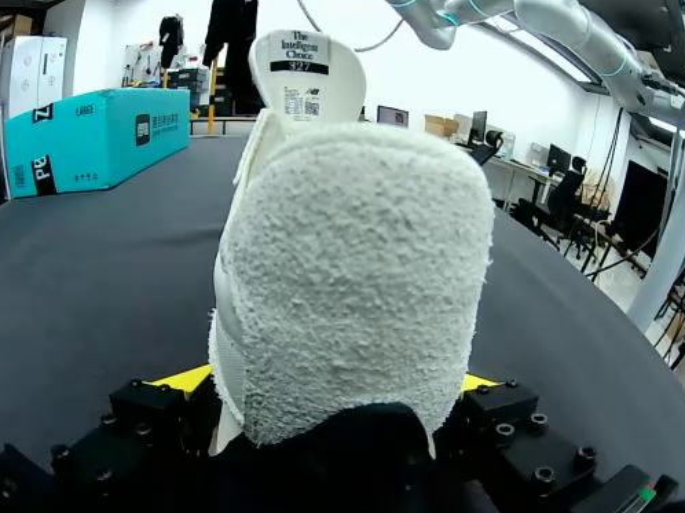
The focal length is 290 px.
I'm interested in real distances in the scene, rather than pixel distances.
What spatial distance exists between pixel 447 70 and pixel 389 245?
147.02 inches

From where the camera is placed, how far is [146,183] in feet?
1.185

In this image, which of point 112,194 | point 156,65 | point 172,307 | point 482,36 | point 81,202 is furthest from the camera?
point 482,36

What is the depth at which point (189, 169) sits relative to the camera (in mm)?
447

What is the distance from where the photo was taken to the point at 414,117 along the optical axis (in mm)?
3010

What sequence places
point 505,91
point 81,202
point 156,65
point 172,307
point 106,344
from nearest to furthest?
point 106,344
point 172,307
point 81,202
point 156,65
point 505,91

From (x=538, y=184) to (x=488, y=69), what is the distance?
171.7 centimetres

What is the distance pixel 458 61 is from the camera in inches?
107.76

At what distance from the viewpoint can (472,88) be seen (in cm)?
291.8

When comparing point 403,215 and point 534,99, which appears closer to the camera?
point 403,215

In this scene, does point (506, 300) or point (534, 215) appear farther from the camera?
point (534, 215)

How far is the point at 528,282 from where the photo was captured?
26.1 centimetres

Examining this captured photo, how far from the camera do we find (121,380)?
0.104 m

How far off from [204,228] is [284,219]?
241 millimetres

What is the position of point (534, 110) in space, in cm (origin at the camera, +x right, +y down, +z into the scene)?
(281.4, -210.0, 314.2)

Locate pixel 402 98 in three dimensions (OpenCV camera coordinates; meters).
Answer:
(0.695, -1.780, 2.889)

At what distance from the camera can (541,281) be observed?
10.62 inches

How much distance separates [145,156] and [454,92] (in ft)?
11.583

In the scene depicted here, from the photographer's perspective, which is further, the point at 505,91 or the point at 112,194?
the point at 505,91

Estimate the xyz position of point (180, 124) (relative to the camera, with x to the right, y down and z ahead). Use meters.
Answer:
(-0.386, -0.323, 0.572)

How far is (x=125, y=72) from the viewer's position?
2164mm

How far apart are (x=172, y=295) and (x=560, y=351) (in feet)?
0.947

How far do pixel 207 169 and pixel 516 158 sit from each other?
4269 mm
